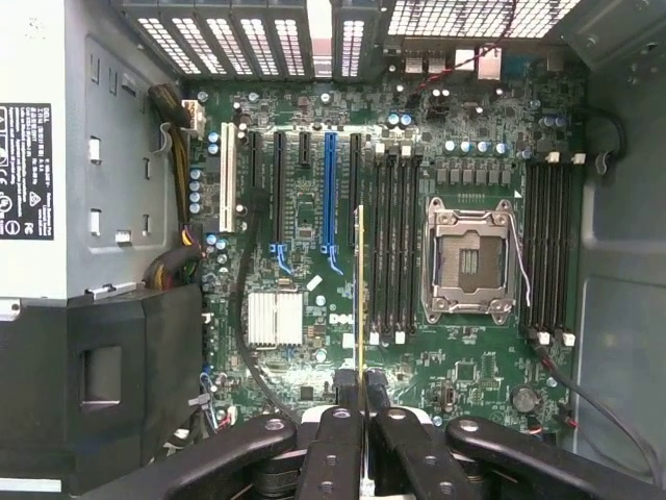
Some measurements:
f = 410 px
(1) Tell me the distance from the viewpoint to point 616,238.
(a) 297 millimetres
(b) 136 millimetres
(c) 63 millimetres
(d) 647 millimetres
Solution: a
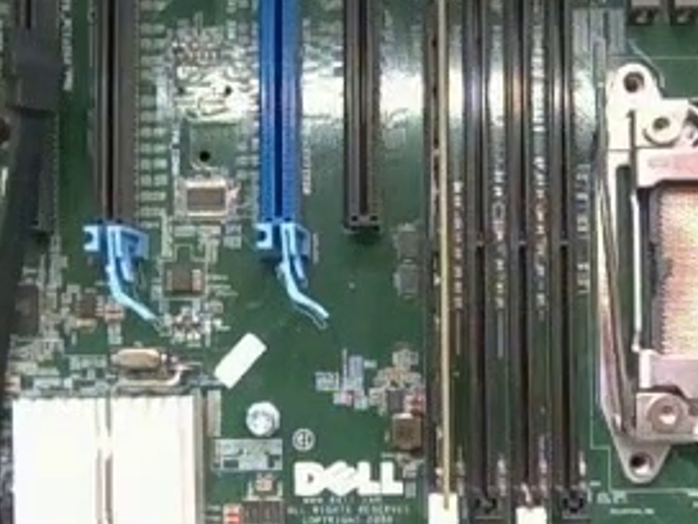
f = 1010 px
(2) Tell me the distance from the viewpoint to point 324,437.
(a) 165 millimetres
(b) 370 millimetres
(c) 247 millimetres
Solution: c
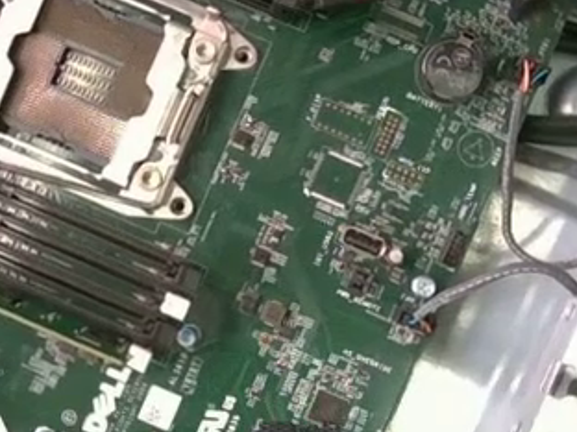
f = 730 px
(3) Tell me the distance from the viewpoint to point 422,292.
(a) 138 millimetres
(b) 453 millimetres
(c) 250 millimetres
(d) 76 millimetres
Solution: c
